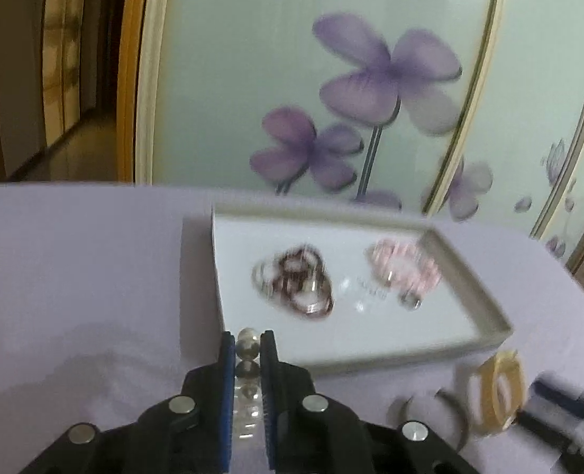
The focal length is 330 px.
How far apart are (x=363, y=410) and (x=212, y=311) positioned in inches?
5.43

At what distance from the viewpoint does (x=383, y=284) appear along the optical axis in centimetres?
32.9

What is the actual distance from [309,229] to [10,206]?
365 mm

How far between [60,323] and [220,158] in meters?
0.590

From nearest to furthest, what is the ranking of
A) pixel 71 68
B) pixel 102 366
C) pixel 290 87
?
pixel 102 366 < pixel 290 87 < pixel 71 68

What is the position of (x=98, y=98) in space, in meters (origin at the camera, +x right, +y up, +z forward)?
(-2.052, 1.595, 2.878)

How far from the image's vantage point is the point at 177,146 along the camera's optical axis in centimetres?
68.2

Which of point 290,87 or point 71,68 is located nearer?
point 290,87

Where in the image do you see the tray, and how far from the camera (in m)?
[390,327], 0.278 m

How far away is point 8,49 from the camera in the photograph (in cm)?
106.3

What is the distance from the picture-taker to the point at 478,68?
0.707 metres

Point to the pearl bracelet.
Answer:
(247, 359)

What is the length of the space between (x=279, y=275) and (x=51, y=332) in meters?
0.201

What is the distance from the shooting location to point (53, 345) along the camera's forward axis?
173mm

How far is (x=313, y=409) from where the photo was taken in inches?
2.73

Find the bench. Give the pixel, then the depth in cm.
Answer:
(47, 287), 21.1 cm

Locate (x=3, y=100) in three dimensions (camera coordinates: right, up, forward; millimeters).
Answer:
(-1588, 846, 1179)

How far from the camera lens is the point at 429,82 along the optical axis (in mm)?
718

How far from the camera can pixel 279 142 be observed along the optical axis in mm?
738

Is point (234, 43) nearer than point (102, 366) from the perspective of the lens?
No
